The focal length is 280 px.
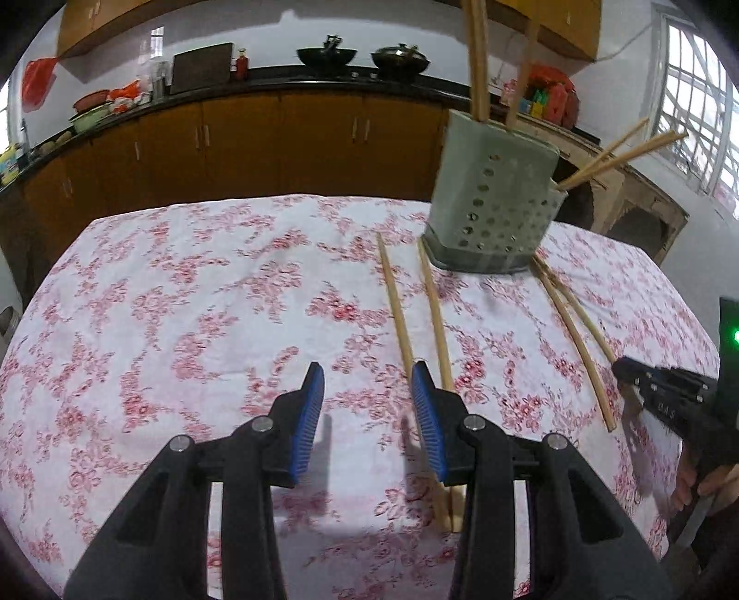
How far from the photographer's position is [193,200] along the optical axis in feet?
4.08

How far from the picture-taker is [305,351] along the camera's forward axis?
0.19 metres

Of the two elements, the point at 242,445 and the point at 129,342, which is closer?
the point at 242,445

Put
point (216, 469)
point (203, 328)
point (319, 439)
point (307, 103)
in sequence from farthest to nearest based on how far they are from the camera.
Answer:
point (307, 103)
point (203, 328)
point (319, 439)
point (216, 469)

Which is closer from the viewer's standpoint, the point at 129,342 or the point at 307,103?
the point at 129,342

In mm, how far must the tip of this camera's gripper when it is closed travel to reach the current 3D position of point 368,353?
62

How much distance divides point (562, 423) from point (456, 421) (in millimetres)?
151

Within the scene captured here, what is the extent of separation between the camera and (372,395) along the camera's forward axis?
170 mm

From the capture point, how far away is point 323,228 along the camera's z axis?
298mm

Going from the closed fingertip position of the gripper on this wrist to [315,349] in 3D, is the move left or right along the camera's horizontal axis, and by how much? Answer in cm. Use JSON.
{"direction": "left", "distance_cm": 3.6}

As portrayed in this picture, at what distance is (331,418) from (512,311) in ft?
0.61

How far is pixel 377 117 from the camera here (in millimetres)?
1126

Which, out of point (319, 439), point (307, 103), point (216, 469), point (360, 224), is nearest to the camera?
point (216, 469)

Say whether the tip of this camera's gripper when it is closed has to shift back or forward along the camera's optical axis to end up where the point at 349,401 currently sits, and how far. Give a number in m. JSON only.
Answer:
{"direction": "forward", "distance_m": 0.035}

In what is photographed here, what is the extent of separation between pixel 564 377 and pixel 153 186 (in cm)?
174.9

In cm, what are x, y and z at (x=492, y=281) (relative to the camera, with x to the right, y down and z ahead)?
(12.6, -2.0, 27.1)

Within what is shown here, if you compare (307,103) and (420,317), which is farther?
(307,103)

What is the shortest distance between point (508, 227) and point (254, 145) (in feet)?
4.24

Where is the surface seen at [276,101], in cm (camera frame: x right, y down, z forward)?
(-41.2, -89.5, 98.8)

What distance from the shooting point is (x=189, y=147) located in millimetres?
1028

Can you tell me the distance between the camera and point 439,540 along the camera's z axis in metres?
0.11

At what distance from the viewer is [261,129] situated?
1067 mm

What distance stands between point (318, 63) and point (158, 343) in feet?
4.86

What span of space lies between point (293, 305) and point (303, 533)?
0.527 feet

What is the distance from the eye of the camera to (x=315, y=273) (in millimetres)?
245

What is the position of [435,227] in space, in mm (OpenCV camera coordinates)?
(66, -74, 271)

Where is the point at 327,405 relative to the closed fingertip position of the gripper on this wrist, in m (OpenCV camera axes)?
(-0.024, 0.028, 0.031)
